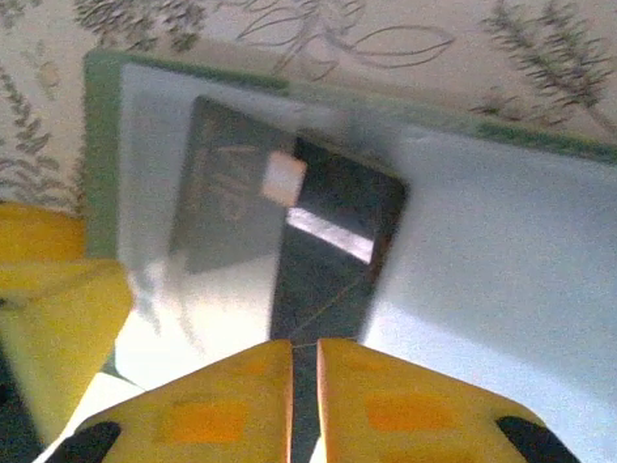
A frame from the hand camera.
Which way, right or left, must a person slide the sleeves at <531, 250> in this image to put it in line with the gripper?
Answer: Left
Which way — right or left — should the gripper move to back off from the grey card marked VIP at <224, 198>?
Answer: Right
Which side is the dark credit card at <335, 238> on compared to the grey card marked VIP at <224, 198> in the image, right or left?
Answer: Right
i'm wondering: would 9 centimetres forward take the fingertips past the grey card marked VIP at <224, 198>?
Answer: Yes
